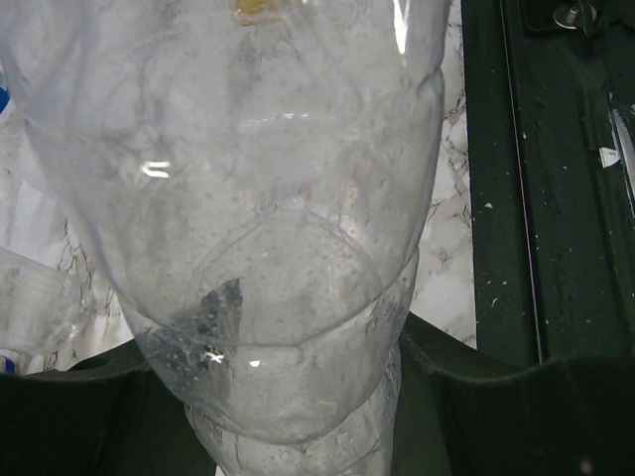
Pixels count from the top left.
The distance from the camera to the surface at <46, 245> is 34.2 cm.
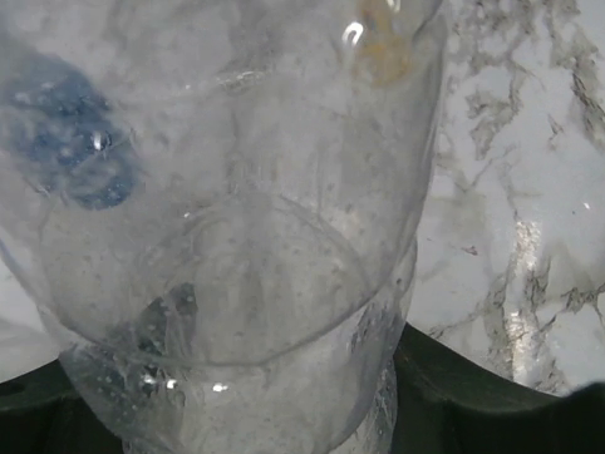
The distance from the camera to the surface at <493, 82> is 42.5 cm.
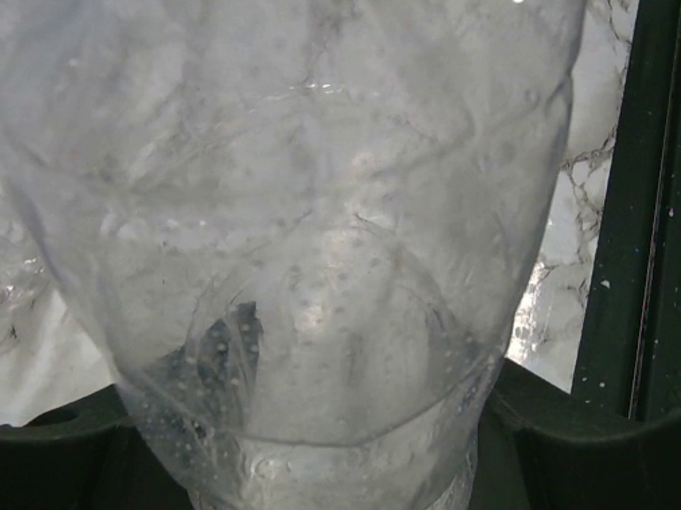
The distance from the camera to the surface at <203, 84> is 34.3 cm.
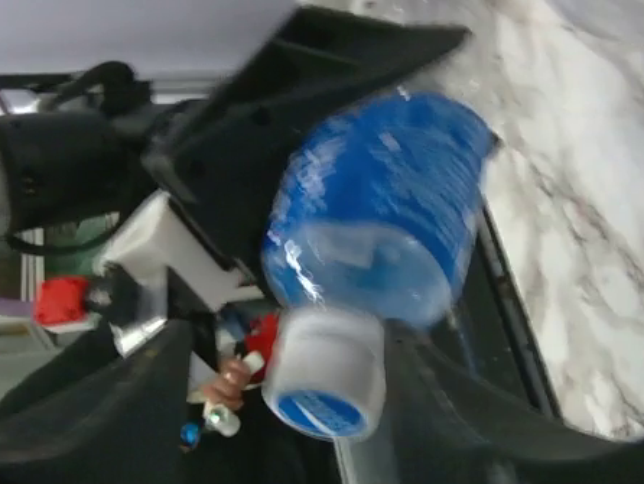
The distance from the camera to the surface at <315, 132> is 22.2 cm.
